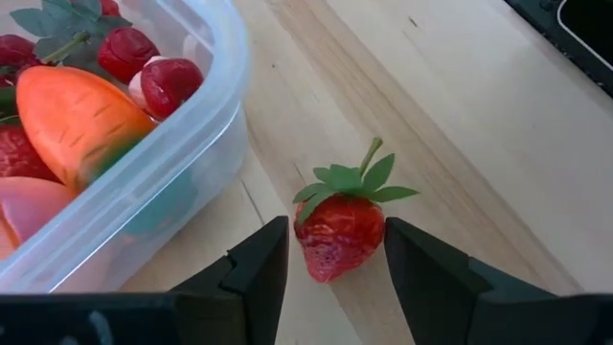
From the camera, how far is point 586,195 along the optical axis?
0.394 ft

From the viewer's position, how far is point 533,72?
140 millimetres

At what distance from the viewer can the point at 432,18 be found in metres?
0.157

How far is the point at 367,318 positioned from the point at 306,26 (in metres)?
0.143

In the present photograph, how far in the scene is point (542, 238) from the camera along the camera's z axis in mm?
117

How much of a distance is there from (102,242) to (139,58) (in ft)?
0.333

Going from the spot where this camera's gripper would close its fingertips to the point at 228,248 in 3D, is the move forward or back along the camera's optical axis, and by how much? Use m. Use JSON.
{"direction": "forward", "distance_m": 0.020}

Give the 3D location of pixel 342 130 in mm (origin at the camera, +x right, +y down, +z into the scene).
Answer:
(15, -20, 141)

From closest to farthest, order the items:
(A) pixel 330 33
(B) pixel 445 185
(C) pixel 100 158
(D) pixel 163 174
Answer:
1. (D) pixel 163 174
2. (C) pixel 100 158
3. (B) pixel 445 185
4. (A) pixel 330 33

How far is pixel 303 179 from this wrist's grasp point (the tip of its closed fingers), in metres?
0.034

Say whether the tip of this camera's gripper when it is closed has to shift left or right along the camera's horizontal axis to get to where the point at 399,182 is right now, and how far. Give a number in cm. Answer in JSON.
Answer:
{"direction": "right", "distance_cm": 2.8}

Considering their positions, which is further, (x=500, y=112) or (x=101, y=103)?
(x=500, y=112)

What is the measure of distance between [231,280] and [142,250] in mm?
81

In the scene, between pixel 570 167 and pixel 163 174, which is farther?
pixel 570 167

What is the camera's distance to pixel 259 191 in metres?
0.136

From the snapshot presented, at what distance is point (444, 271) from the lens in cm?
6.8

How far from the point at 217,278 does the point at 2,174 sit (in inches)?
4.33

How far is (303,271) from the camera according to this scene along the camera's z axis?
123 millimetres

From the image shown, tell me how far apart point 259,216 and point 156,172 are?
6.7 centimetres

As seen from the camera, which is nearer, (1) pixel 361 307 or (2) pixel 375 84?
(1) pixel 361 307

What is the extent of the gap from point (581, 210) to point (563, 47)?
2.93 inches

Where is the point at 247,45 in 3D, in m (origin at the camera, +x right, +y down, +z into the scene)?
(-0.015, -0.032, 0.076)

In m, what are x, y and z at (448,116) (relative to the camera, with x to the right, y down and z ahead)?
(0.062, -0.026, 0.138)

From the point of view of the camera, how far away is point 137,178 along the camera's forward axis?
2.69 inches

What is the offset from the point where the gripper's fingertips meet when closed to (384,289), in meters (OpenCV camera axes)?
(0.019, 0.024, 0.008)

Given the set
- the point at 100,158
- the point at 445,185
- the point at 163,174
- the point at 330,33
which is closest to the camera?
the point at 163,174

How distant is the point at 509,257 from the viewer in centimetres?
11.6
